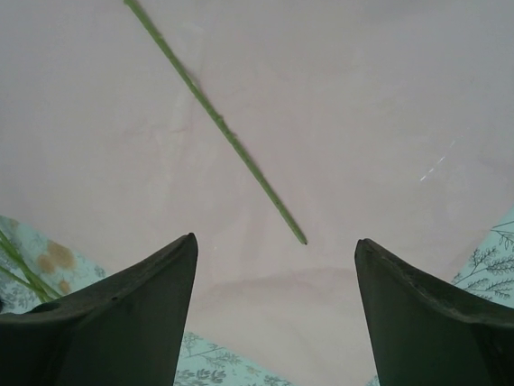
Q1. Distance the end effector must still advance to come level with the paper at pixel column 399, row 111, in meters?
A1. About 0.132 meters.

Q2. side-to-side offset of the paper at pixel column 399, row 111 from fingertips
[meters]
A2. Right by 0.087 meters.

